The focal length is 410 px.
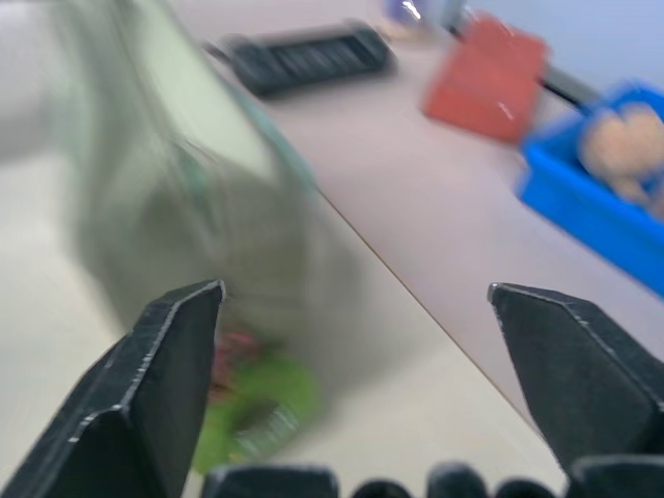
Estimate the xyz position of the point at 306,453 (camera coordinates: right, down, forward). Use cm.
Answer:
(-1.3, 11.2, 22.6)

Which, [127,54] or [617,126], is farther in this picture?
[617,126]

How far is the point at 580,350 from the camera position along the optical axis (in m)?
0.07

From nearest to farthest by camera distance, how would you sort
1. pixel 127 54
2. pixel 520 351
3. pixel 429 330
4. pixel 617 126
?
pixel 520 351
pixel 127 54
pixel 429 330
pixel 617 126

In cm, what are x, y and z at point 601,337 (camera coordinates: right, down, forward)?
(4.5, 1.4, 6.7)

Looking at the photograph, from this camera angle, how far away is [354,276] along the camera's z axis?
0.32 metres

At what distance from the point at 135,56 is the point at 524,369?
156 mm

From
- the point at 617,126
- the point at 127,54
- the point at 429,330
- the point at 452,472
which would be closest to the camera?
the point at 452,472

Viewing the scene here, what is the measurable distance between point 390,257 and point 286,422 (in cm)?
16.3

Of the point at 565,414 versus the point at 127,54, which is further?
the point at 127,54

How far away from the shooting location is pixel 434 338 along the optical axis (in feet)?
0.97

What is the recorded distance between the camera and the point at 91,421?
5.5 centimetres

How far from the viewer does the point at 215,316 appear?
9.6 cm

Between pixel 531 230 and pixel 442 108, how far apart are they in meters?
0.18

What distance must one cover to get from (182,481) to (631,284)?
1.313ft

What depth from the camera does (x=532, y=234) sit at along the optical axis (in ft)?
1.25

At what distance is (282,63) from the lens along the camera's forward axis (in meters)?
0.47

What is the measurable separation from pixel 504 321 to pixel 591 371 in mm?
31

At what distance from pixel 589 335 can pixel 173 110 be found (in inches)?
5.60

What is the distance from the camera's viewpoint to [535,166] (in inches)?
14.44

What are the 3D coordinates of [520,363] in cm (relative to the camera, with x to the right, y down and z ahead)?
(4.2, 2.5, 9.1)

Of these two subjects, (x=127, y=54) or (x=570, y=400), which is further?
(x=127, y=54)

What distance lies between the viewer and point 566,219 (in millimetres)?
370
